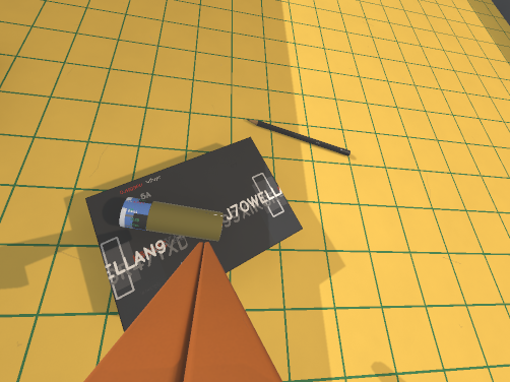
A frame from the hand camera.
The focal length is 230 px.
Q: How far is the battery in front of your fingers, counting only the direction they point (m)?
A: 0.040
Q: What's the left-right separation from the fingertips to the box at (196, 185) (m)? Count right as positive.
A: -0.012
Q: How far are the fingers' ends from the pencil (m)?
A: 0.191
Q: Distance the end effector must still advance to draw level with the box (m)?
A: 0.075
